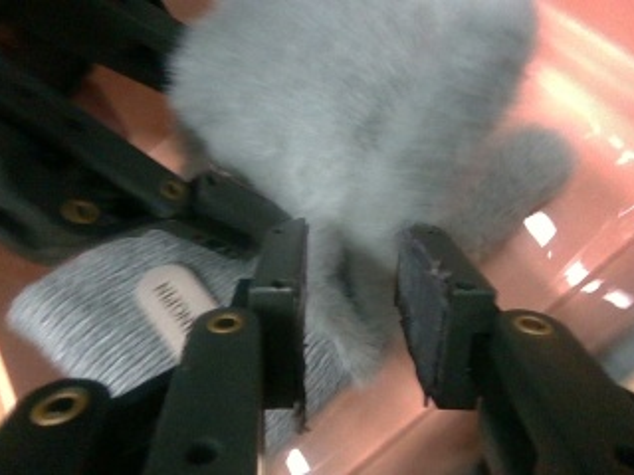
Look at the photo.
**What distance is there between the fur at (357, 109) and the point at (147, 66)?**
around 2.5 inches

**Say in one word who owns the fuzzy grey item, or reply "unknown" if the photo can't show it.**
Unknown

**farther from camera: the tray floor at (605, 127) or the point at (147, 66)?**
the tray floor at (605, 127)

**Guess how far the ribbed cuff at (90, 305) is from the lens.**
around 5.4 inches

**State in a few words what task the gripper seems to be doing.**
Grasping a fuzzy grey item

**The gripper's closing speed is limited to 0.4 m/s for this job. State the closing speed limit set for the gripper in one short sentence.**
The closing speed limit is 0.4 m/s.

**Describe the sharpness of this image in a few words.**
Soft and somewhat blurry

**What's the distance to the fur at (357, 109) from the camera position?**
around 4.8 inches

